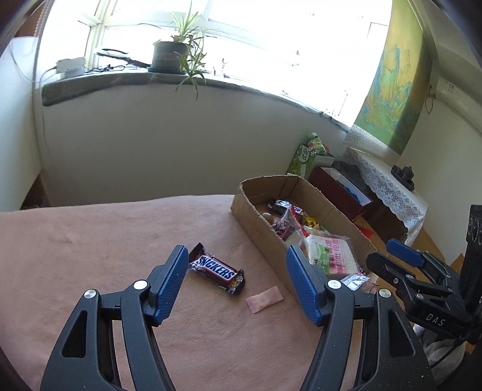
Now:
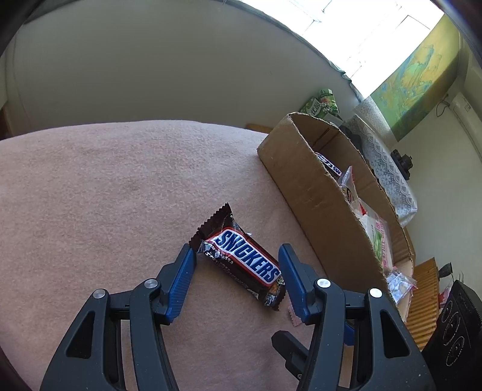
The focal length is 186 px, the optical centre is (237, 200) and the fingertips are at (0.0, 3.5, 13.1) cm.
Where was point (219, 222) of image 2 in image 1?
[197, 253]
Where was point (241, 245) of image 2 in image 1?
[208, 261]
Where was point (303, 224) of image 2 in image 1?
[261, 251]
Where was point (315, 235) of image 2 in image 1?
[268, 256]
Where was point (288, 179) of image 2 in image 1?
[247, 224]
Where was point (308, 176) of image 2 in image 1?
[253, 220]
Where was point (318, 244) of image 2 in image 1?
[271, 262]
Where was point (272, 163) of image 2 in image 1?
[238, 215]
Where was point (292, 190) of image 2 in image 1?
[250, 230]
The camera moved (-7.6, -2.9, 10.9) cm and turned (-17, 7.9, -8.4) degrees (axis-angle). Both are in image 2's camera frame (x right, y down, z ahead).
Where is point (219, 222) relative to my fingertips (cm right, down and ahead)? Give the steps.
Match in image 1: (197, 253)
Lens distortion: too large to triangulate
Depth by eye ~ 12.5 cm
Right of the camera = (x - centre x) * depth / focal length = (219 - 237) * 12.5 / 186 = -1.2 cm
Down from the camera = (y - centre y) * depth / focal length = (222 - 200) * 12.5 / 186 = 1.5 cm
Offset = (right, down, depth) - fingertips = (-1.2, 1.5, 12.5) - (0.0, 3.5, 13.1) = (-1.2, -2.0, -0.6) cm
Between the fingers? no
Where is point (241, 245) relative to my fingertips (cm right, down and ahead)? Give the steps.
Match in image 1: (208, 261)
Lens distortion: small
Without the rotation = (208, 261) rotated by (17, -7.9, 8.4) degrees = (178, 198)
Parallax in x = 178 - 241 = -63 px
Pixels from centre = 178 - 237 = -59 px
Depth = (focal length * move right - pixels from centre * move ahead) / parallax = (186 * (-7.6) - (-59) * 10.9) / (-63) = (-1413.6 - (-643.1)) / (-63) = -770.5 / (-63) = 12.2 cm
Right of the camera ~ 0.3 cm
Down from the camera ~ 3.1 cm
Offset = (right, down, depth) - fingertips = (0.3, 3.1, 12.2) - (0.0, 3.5, 13.1) = (0.3, -0.4, -0.9) cm
Between the fingers? yes
